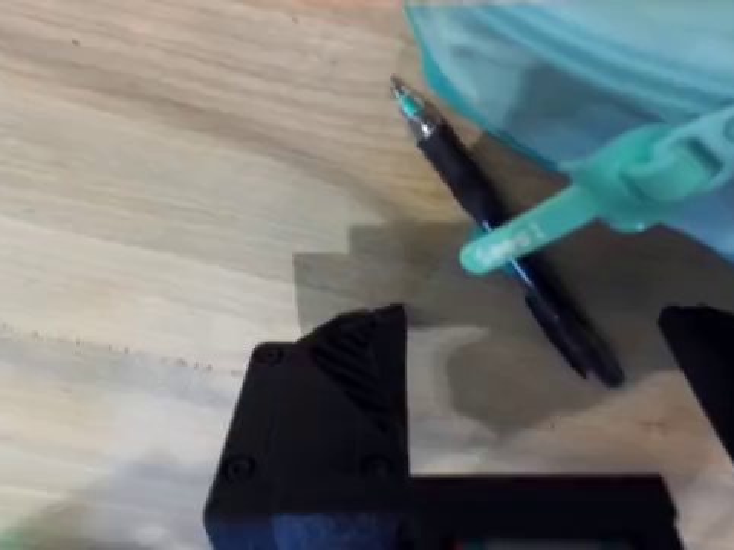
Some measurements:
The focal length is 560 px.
| camera depth of the black pen at x=468, y=184 | 0.177 metres |
| proximity winner the surface at x=612, y=327 vs the surface at x=57, y=106 | The surface at x=57, y=106 |
| distance from camera to the surface at x=260, y=255 | 0.200 metres |
| the surface at x=326, y=309 camera depth | 0.210 metres |
| viewer distance to the surface at x=320, y=167 | 0.183 metres |
